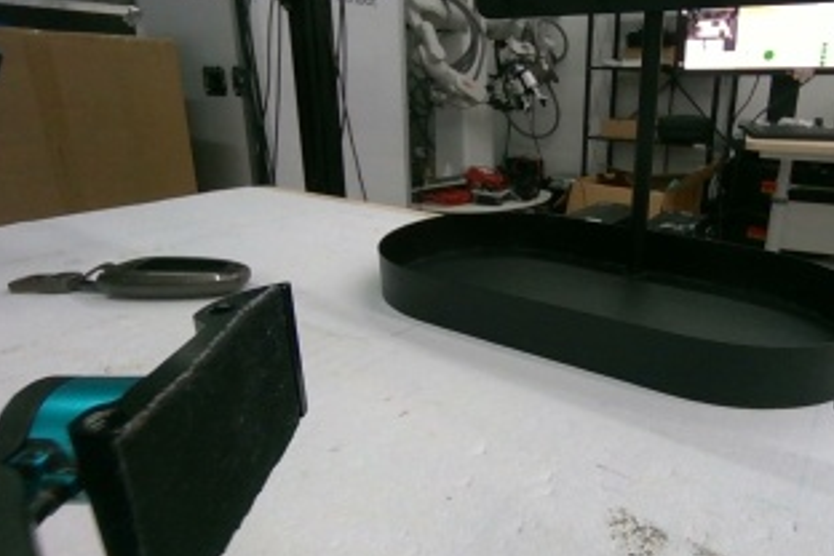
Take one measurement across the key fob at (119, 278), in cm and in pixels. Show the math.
Physical size ~ 16.0 cm
Edges: (17, 278), (249, 278)
Size in pixels = 249 - 17 = 232 px
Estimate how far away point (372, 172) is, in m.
2.590
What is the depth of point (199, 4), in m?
2.029
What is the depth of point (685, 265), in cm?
39.2
